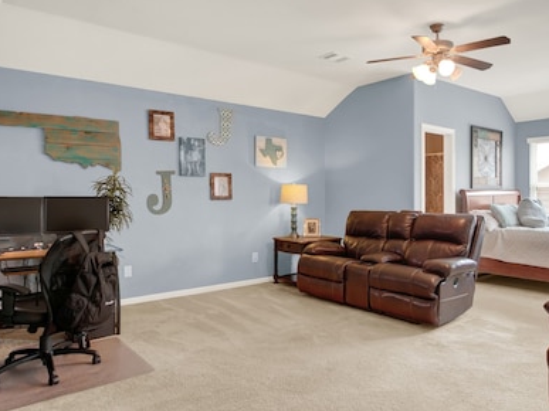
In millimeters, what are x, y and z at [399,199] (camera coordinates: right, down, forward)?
(1609, -81, 5551)

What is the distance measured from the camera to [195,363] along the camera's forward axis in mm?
3212

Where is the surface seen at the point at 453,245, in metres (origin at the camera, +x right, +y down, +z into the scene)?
(1.74, 0.39, 4.14)

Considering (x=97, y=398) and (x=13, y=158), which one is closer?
(x=97, y=398)

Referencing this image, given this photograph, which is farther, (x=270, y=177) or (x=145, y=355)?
(x=270, y=177)

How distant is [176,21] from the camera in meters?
4.03

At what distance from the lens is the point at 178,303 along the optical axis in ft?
16.3

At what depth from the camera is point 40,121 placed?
15.1 feet

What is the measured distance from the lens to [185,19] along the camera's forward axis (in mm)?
3957

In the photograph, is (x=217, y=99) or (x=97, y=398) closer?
(x=97, y=398)

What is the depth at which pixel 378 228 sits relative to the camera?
4867mm

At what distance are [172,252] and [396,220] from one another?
2.57 meters

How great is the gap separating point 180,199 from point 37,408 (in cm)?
295

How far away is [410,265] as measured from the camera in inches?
171

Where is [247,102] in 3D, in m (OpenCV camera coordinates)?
(-0.32, -1.32, 5.83)

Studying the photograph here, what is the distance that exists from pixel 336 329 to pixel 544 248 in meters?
2.86

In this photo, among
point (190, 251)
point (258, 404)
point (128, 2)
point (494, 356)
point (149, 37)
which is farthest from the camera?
point (190, 251)

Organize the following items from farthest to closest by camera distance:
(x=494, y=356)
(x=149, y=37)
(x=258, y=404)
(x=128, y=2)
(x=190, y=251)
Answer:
(x=190, y=251) → (x=149, y=37) → (x=128, y=2) → (x=494, y=356) → (x=258, y=404)

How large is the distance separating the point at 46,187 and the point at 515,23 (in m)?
4.65

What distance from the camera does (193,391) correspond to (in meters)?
2.75

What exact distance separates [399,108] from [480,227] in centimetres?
206

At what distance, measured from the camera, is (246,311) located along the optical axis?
455 cm

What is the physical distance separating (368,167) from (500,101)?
8.95 ft
